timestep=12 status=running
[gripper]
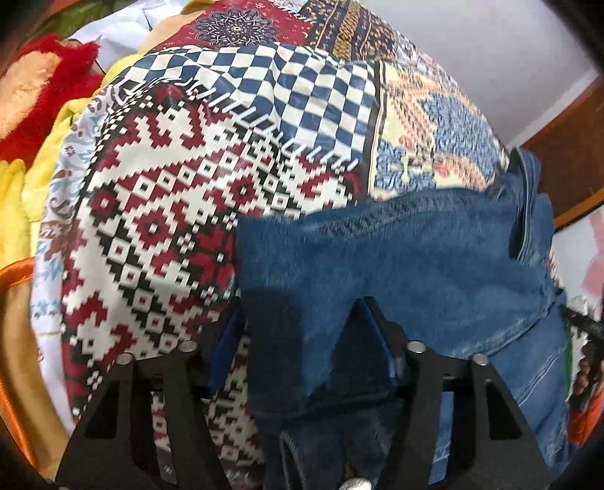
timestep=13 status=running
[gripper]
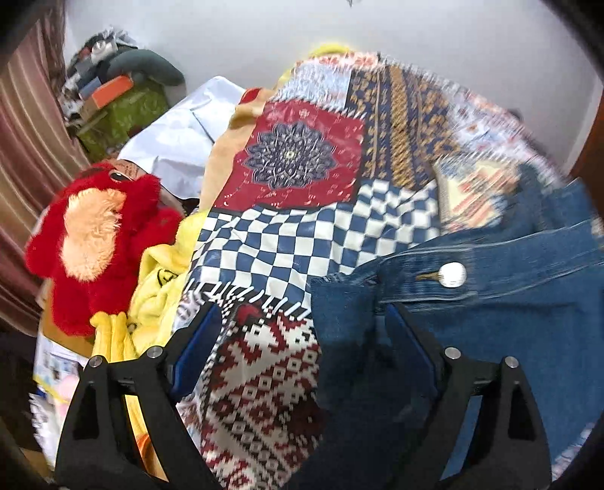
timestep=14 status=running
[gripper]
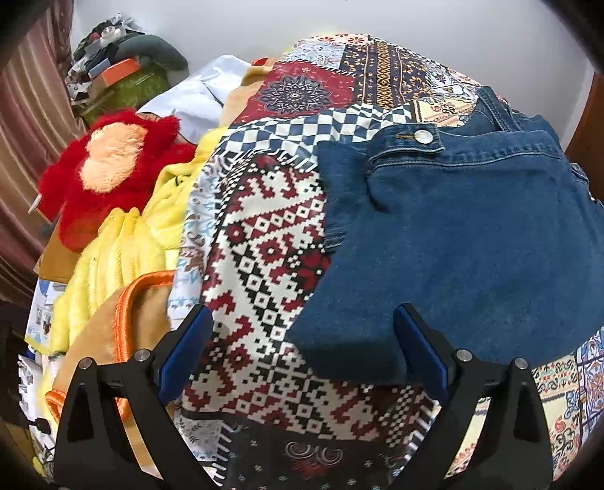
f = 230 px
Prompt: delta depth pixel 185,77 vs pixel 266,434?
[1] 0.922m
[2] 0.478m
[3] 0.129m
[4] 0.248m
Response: [1] 0.922m

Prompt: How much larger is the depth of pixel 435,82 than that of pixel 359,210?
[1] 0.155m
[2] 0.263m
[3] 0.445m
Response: [1] 0.155m

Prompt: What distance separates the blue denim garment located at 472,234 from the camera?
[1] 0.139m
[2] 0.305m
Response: [1] 0.139m

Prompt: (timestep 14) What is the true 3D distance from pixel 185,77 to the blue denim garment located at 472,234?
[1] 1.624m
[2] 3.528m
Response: [1] 1.624m

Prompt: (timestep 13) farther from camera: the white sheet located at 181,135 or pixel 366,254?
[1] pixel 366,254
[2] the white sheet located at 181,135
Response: [2] the white sheet located at 181,135

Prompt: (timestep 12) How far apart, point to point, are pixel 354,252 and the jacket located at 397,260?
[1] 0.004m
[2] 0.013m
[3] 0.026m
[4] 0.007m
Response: [3] 0.026m

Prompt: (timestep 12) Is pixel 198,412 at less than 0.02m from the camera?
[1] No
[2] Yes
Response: [1] No

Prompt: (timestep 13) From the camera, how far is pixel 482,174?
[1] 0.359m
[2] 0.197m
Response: [2] 0.197m

